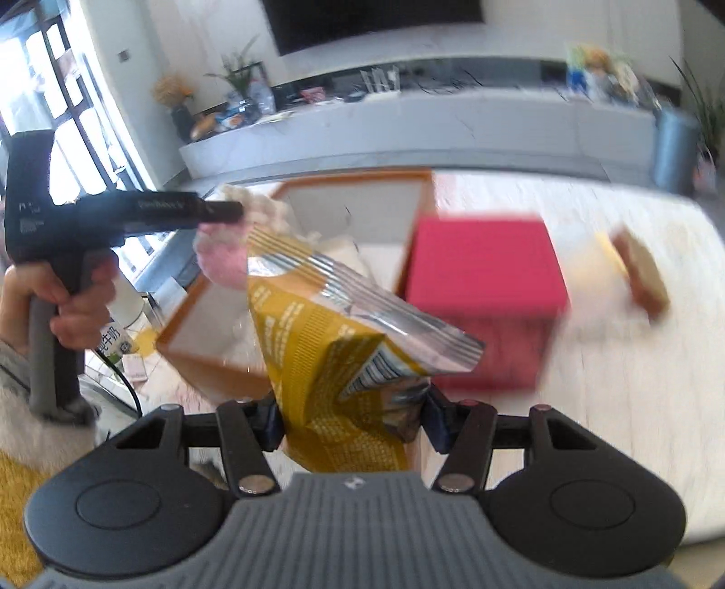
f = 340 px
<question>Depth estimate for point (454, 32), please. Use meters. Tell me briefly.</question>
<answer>The scene depth at point (454, 32) is 1.29 metres.</answer>
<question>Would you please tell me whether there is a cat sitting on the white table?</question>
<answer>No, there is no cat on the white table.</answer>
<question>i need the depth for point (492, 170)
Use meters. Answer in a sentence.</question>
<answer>The estimated depth of point (492, 170) from the camera is 1.39 metres.</answer>
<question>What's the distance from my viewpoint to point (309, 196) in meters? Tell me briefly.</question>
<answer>Point (309, 196) sits 0.46 metres from the camera.</answer>
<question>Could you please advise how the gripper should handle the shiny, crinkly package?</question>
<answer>Please hold it gently but securely, so that the packaging isn't crushed or torn.</answer>
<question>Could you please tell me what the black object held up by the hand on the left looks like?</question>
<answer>A handheld gripper device</answer>
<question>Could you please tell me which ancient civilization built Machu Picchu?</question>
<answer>Machu Picchu was built by the Inca civilization in the fifteenth century.</answer>
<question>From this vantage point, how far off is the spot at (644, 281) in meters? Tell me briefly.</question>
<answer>The scene depth at the spot at (644, 281) is 0.26 metres.</answer>
